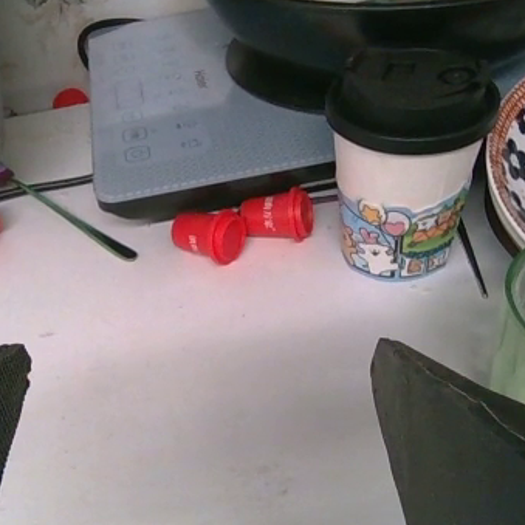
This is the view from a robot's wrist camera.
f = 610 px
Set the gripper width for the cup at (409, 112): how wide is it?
about 7.1 cm
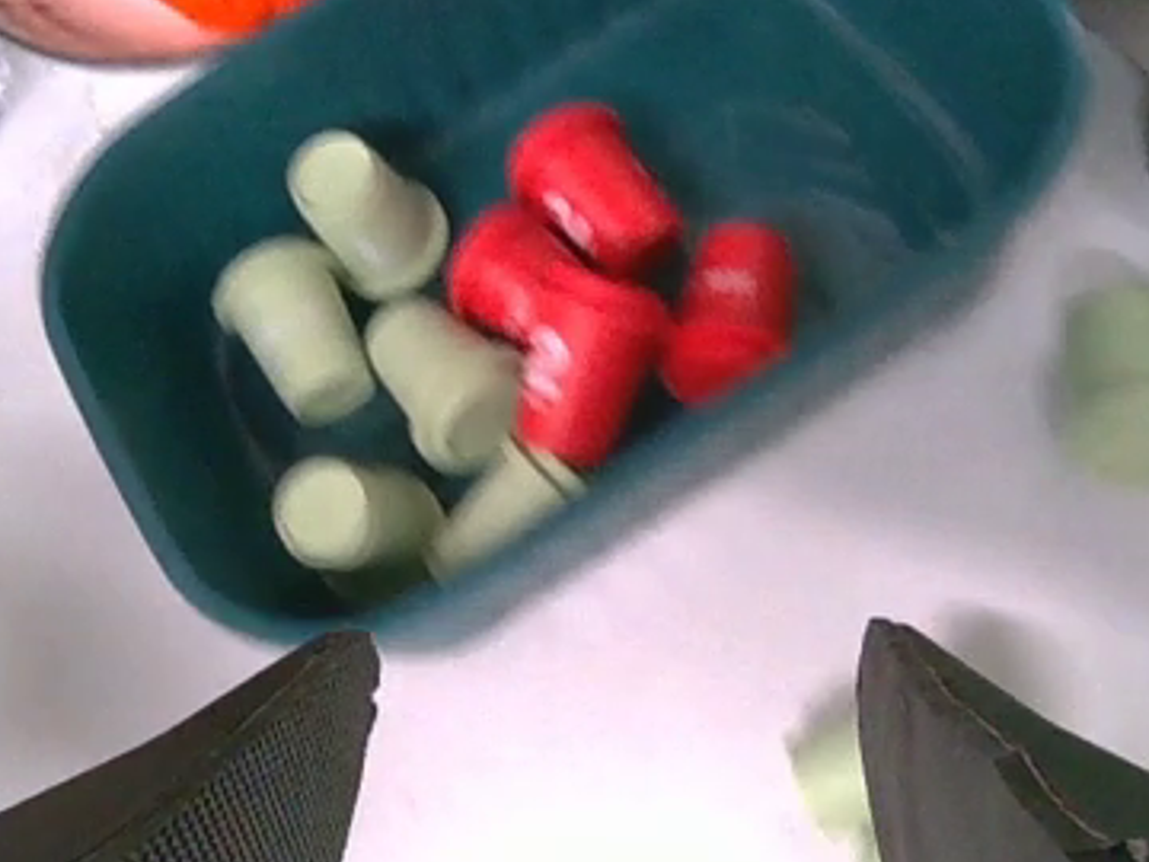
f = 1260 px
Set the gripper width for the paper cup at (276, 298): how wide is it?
about 2.8 cm
